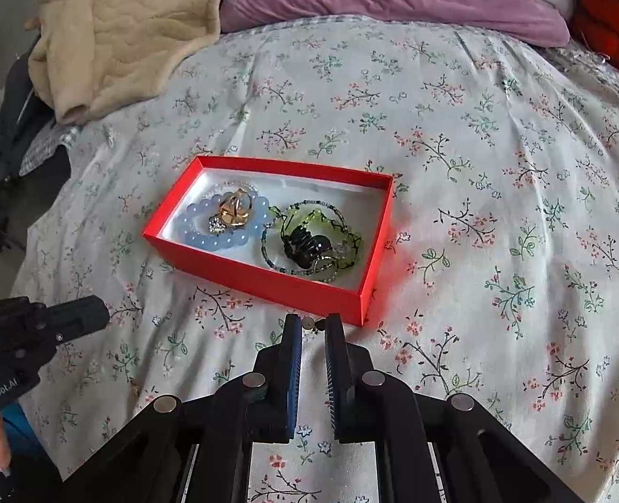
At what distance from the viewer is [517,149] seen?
24.6 centimetres

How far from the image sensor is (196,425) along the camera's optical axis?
0.064m

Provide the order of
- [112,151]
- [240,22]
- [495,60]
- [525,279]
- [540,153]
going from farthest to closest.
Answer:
[240,22], [112,151], [495,60], [540,153], [525,279]

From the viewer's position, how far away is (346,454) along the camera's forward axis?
0.508 ft

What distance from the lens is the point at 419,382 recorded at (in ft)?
0.558

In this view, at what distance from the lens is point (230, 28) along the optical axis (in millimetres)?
513

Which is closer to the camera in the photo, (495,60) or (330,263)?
(330,263)

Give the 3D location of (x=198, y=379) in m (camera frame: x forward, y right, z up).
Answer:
(0.194, -0.085, -0.098)

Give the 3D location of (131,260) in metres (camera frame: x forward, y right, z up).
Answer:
(0.264, -0.187, -0.009)

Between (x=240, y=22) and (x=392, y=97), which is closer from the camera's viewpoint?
(x=392, y=97)

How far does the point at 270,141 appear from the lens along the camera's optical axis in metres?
0.312

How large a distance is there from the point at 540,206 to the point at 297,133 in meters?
0.272

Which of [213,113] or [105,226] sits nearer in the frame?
[105,226]

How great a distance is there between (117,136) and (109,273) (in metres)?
0.356

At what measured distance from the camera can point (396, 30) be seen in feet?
1.180

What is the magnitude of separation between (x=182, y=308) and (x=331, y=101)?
11.51 inches

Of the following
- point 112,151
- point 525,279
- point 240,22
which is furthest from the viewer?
point 240,22

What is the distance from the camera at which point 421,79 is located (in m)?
0.315

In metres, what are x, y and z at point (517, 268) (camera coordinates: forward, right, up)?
(0.191, 0.169, -0.014)

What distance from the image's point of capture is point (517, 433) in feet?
0.429

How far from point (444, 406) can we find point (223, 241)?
0.183 m

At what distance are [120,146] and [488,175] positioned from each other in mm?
578

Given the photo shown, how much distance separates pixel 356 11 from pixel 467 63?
0.298 metres
